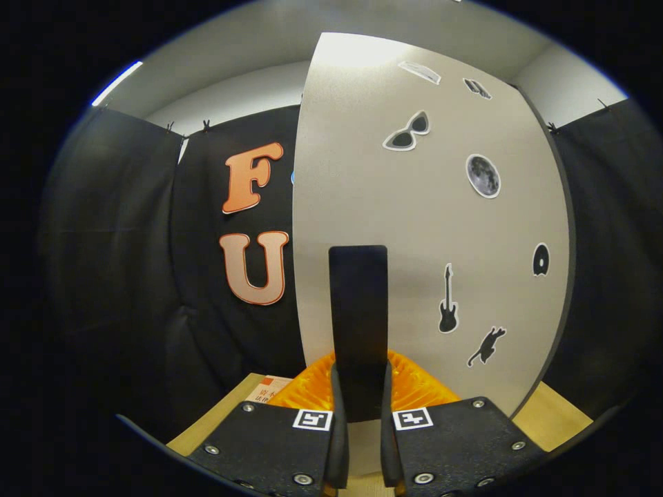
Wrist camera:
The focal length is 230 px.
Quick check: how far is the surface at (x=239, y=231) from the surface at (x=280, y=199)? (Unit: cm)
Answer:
They're about 22 centimeters apart.
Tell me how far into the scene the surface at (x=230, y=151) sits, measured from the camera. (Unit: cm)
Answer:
Somewhere near 88 centimeters.
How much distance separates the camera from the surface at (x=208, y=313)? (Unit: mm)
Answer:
Roughly 891 millimeters from the viewpoint.
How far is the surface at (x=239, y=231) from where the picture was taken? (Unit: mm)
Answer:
Looks like 843 millimeters.
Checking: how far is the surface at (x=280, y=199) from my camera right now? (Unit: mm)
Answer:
805 millimeters.
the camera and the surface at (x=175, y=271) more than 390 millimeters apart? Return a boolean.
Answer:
true
